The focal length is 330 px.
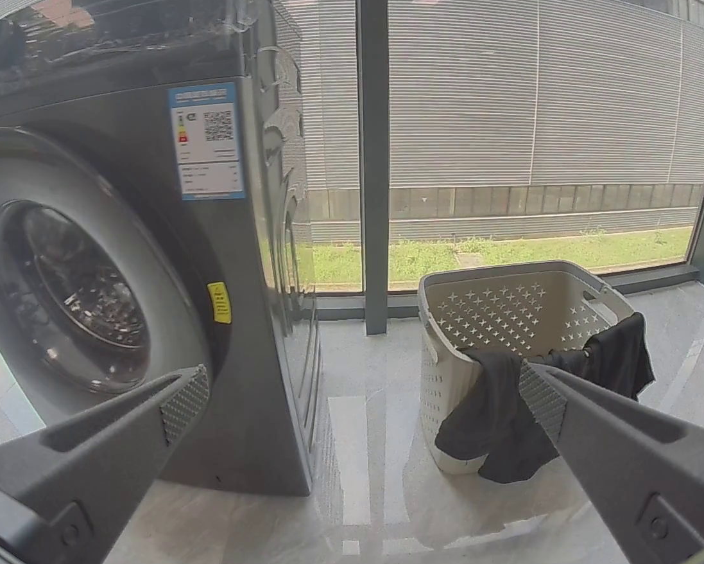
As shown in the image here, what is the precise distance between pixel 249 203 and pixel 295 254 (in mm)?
208

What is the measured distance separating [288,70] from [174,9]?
0.240m

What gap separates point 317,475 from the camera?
654 millimetres

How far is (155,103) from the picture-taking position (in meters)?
0.247

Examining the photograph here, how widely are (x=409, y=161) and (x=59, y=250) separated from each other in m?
0.828

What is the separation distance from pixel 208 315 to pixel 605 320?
0.681 m

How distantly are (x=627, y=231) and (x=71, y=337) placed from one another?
161.9 cm

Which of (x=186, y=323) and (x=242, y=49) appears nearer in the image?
(x=242, y=49)

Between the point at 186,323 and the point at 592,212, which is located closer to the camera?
the point at 186,323

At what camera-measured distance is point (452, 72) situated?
2.468 feet

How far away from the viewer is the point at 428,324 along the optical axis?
0.547 m

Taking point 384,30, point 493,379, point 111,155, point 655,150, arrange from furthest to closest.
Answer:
point 655,150 → point 384,30 → point 493,379 → point 111,155

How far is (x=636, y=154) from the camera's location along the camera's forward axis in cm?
87.0

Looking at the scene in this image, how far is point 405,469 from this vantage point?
65.7cm

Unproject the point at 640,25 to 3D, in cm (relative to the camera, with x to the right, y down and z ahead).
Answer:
(94.4, -75.3, 63.6)

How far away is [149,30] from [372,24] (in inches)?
22.54

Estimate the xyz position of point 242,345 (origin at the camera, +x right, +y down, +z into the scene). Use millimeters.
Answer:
(-129, 78, 392)

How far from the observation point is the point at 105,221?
0.893 ft

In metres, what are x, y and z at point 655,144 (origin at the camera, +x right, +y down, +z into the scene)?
(1.082, -0.420, 0.849)

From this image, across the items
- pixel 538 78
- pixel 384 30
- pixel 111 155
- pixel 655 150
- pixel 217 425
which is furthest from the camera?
pixel 655 150

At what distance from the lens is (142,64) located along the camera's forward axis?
8.86 inches

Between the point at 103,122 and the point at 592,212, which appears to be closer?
the point at 103,122

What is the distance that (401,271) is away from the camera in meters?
1.072
